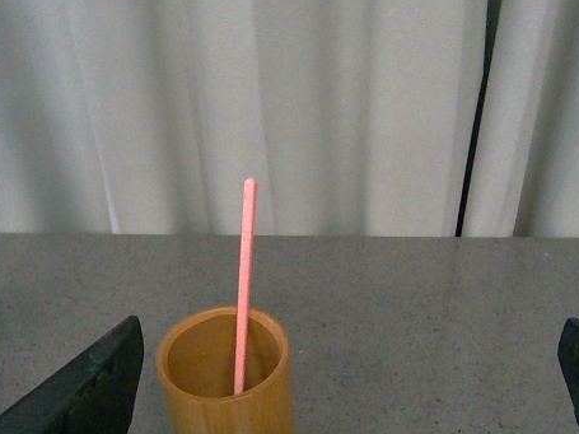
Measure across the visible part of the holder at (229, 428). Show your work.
Actual size ≈ 7.1 cm
Edge pixels: (171, 416), (292, 409)
Size in the image = sqrt((292 - 171)^2 + (416 - 409)^2) = 121 px
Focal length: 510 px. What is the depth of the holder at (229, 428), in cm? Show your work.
Distance = focal length * actual size / size in the image = 510 * 7.1 / 121 = 29.9 cm
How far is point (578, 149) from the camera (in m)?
0.603
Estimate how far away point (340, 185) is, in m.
0.662
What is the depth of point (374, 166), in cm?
61.7
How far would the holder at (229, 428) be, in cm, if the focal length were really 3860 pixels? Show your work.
Distance = focal length * actual size / size in the image = 3860 * 7.1 / 121 = 226.5 cm
